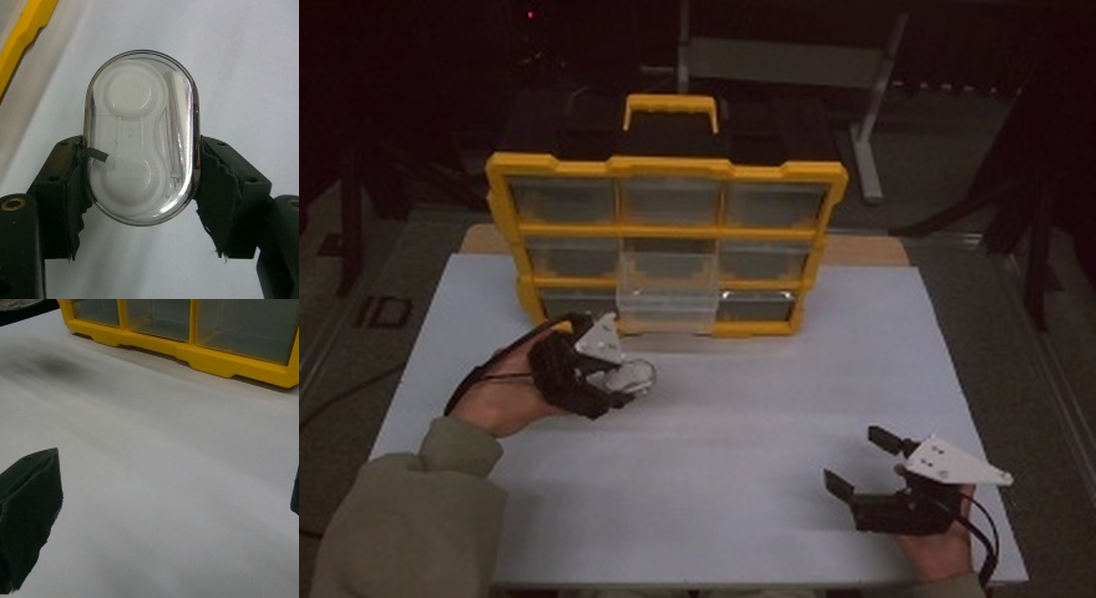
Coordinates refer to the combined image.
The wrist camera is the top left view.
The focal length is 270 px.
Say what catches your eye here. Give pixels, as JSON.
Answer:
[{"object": "clear oval case", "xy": [140, 136]}]

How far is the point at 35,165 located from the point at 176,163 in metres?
0.153

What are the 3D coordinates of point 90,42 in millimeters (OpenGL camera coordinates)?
(-54, 96, -237)

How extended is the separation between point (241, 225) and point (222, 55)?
0.186 metres

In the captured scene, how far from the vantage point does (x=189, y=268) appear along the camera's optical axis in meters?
0.184

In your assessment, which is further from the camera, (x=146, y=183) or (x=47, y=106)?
(x=47, y=106)

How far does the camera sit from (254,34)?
23.6cm

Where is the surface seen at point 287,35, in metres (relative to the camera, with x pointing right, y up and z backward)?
(0.111, 0.093, -0.235)

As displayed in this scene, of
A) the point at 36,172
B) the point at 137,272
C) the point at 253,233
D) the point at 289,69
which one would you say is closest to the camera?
the point at 253,233

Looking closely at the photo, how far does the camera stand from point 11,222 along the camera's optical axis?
0.059 meters

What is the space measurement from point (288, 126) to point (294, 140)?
0.43 inches

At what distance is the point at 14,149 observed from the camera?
0.687ft

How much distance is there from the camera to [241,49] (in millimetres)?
232

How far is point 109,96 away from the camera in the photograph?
3.59 inches

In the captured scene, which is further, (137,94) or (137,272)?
(137,272)

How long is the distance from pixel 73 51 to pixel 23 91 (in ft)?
0.187

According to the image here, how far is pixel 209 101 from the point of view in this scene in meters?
0.219

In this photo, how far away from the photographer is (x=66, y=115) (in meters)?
0.217
